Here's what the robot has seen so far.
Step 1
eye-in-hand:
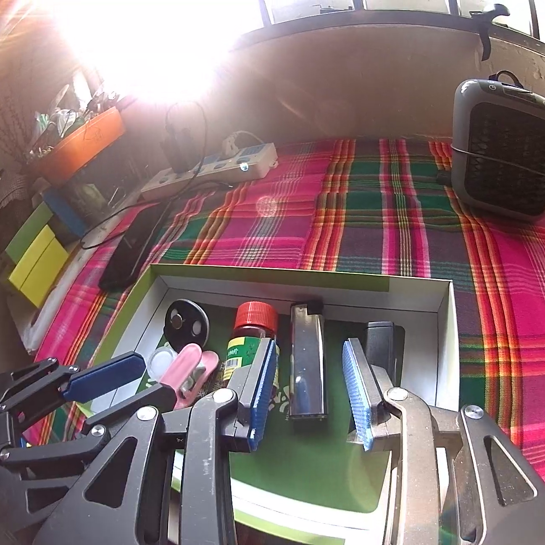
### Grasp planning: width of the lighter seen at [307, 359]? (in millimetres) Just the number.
20

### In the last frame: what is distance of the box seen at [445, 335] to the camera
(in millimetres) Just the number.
133

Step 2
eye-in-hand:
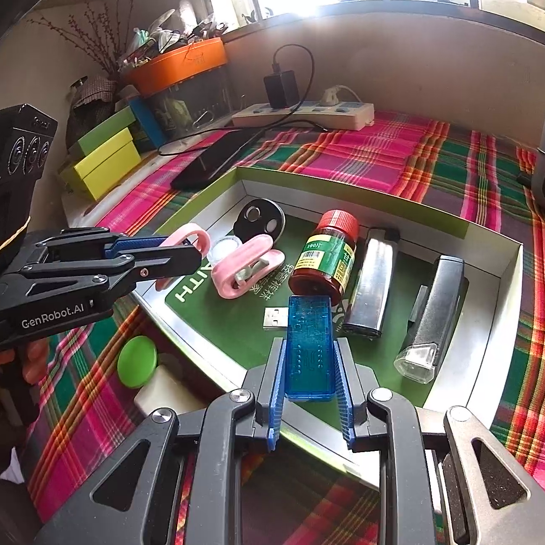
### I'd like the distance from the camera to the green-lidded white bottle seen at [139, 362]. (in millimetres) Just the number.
119

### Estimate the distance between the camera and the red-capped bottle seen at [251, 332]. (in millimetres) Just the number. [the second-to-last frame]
144

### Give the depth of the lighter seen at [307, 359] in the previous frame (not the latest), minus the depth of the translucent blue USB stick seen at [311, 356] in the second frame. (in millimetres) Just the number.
32

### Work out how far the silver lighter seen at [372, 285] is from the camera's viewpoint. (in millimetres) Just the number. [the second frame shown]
146

